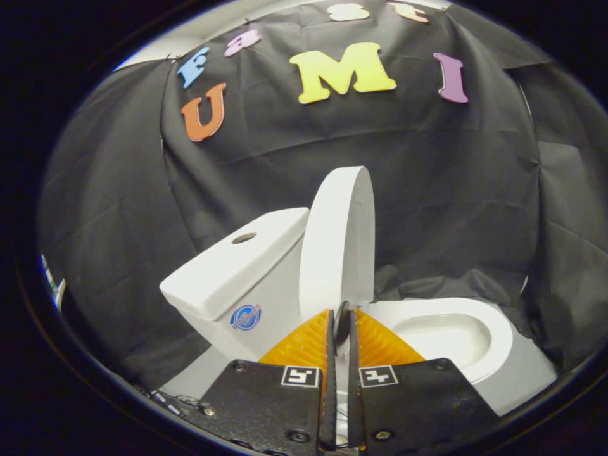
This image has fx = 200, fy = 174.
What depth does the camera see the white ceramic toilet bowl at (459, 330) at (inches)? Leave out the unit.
14.3
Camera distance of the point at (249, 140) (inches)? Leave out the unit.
35.2
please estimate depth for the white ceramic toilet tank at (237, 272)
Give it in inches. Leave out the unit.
10.3
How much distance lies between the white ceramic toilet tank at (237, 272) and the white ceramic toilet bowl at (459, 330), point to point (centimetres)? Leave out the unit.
57.3
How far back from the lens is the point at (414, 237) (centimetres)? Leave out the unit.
89.1
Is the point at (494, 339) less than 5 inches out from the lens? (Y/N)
N.
